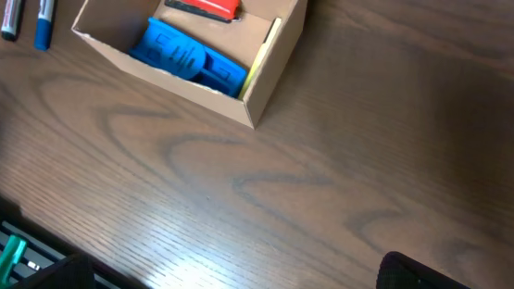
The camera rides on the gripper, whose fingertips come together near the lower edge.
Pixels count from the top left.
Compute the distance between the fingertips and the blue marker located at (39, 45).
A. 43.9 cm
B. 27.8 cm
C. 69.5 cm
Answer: A
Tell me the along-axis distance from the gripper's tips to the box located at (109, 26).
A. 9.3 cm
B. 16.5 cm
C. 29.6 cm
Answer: C
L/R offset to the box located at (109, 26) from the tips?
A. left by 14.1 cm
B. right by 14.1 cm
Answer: A
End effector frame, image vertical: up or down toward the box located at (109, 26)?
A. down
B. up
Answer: B
